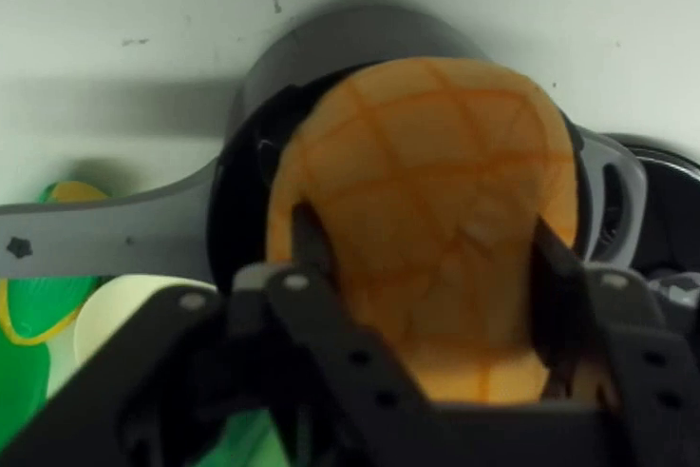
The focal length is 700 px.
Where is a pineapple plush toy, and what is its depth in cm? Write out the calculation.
Pixel: (428, 196)
Endpoints: (272, 191), (531, 246)
Span in pixels = sqrt((531 - 272)^2 + (246 - 191)^2) = 265 px
Real span: about 5.8 cm
Depth = focal length * real span / span in pixels = 700 * 5.8 / 265 = 15.3 cm
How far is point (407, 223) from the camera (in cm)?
14.6
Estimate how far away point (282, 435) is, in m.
0.118
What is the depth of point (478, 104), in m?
0.152
